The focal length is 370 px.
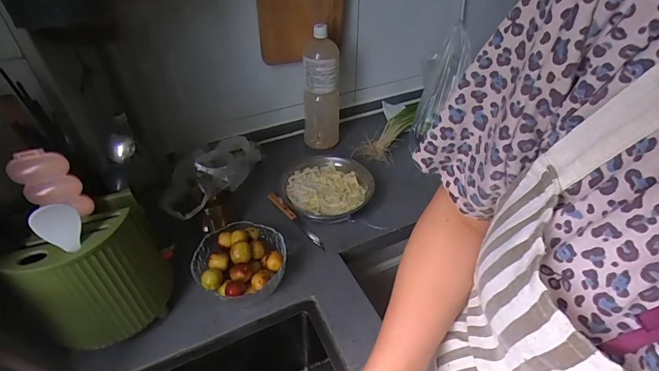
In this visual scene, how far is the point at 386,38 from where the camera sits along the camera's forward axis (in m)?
1.05

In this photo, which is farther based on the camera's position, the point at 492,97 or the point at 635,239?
the point at 492,97

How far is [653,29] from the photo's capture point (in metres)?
0.16

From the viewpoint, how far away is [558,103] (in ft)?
0.67

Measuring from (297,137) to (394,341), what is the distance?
0.77 m

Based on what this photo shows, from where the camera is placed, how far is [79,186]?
0.47 meters

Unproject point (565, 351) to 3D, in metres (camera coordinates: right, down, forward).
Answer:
(0.109, 0.076, 0.169)

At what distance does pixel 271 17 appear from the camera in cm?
81.2

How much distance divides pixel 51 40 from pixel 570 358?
2.076ft

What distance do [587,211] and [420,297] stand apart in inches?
8.09

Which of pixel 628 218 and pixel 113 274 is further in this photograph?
pixel 113 274

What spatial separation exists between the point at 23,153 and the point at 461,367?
0.54 meters

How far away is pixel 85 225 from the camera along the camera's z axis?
0.48m

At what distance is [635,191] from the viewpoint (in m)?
0.16

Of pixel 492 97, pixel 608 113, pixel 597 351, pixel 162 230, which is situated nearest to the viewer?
pixel 597 351

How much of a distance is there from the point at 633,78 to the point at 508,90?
0.08 metres

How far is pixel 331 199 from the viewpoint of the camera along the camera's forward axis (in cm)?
77.3

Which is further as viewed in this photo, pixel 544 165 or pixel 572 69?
pixel 544 165

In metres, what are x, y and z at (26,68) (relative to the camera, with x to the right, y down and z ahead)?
(-0.391, -0.151, 0.472)

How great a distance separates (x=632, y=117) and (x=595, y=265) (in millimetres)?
71

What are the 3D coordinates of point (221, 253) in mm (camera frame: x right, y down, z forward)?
(-189, 119, 643)

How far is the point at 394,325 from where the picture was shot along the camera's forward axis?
358 millimetres

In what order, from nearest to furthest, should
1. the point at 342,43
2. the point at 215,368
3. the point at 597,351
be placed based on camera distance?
the point at 597,351 < the point at 215,368 < the point at 342,43
